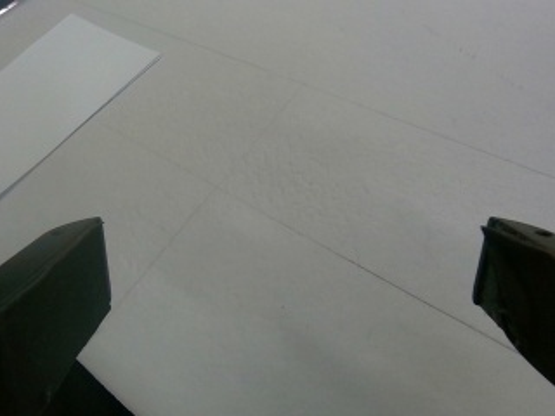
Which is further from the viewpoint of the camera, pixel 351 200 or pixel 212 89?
pixel 212 89

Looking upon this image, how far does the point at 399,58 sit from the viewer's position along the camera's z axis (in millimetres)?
249

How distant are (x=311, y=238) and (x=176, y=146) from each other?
10.1 centimetres

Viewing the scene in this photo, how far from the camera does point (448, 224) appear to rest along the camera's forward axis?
18.9 cm

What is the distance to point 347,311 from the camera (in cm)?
17.1

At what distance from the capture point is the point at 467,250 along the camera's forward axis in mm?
181

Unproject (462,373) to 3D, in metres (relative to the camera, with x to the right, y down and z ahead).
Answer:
(0.074, 0.067, 0.156)

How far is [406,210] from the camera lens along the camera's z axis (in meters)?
0.194

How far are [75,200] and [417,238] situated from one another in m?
0.187

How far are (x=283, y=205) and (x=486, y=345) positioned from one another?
0.358 ft

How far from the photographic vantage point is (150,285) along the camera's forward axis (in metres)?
0.183

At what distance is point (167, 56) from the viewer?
27.0 centimetres

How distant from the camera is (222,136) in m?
0.227

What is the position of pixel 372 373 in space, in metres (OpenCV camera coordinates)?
(0.039, 0.068, 0.158)

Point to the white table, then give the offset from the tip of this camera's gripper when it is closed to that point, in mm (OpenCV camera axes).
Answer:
(375,129), offset (54, -52, 108)

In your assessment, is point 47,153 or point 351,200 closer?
point 351,200

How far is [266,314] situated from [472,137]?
5.84 inches

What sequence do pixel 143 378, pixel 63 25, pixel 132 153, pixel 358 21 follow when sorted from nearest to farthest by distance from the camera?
pixel 143 378, pixel 132 153, pixel 358 21, pixel 63 25
